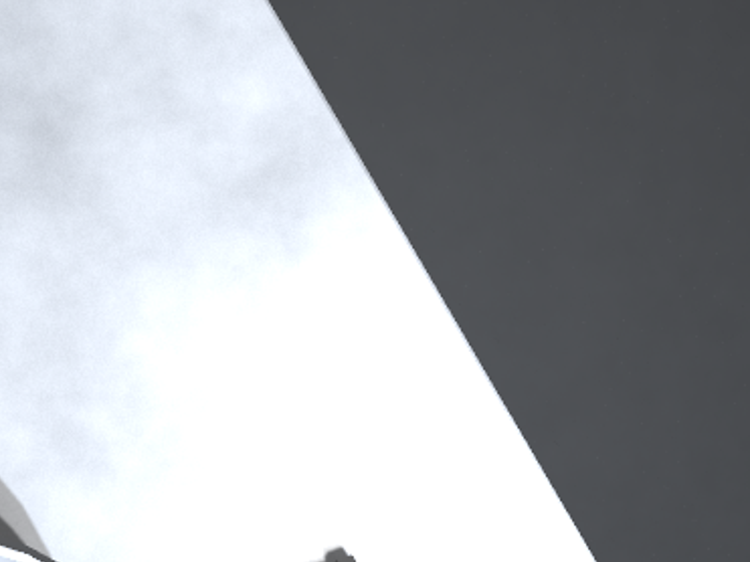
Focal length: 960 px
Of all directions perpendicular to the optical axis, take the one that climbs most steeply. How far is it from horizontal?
20 degrees
